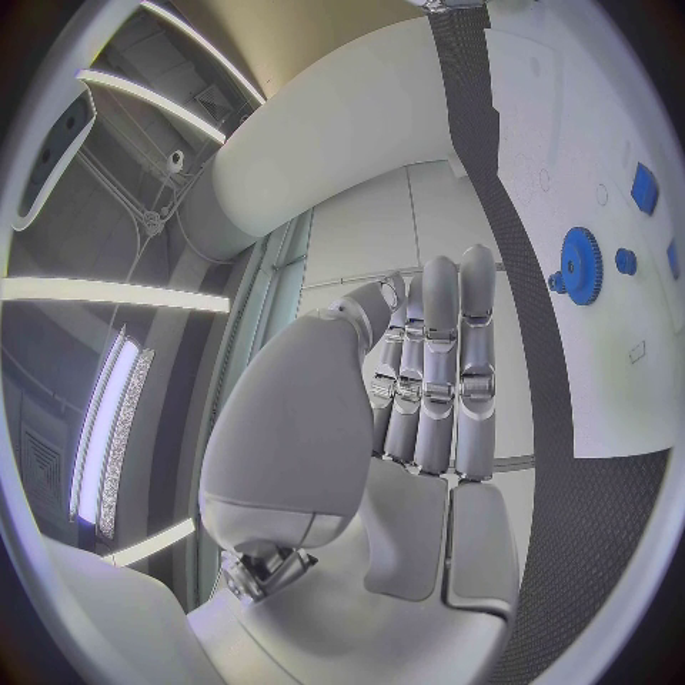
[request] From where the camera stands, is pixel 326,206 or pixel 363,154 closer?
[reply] Pixel 363,154.
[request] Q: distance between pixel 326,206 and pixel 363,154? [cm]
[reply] 61 centimetres.
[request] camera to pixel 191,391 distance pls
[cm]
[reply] 131 centimetres.
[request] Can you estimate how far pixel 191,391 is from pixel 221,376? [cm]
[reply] 30 centimetres.
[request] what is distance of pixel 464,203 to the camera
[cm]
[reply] 104 centimetres.
